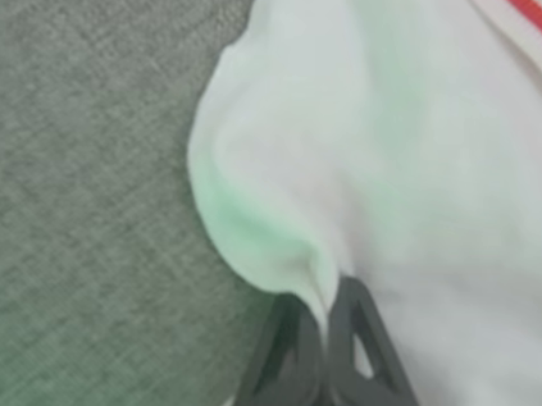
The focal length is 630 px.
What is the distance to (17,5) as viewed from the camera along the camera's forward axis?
10.1 cm

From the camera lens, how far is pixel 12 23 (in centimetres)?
10.0

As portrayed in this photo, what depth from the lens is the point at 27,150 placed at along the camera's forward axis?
0.323 feet

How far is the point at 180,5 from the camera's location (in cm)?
10.7

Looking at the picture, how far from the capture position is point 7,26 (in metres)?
0.100
